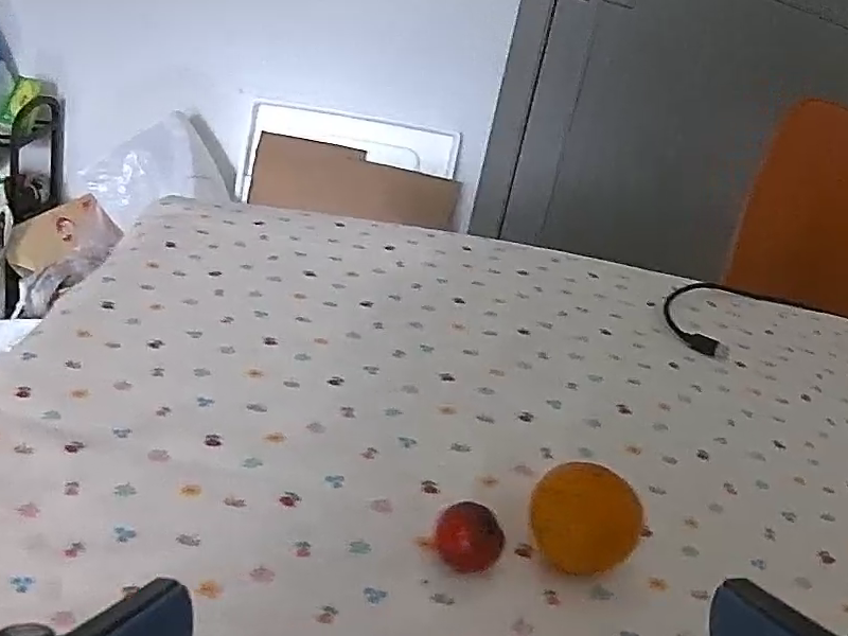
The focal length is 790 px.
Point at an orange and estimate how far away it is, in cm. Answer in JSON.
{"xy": [583, 511], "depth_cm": 27.3}
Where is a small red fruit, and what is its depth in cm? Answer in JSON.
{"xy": [465, 534], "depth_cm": 26.7}
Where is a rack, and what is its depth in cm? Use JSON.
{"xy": [41, 118], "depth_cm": 152.8}
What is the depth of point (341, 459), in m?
0.315
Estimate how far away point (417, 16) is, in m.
1.523
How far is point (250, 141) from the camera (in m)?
1.637
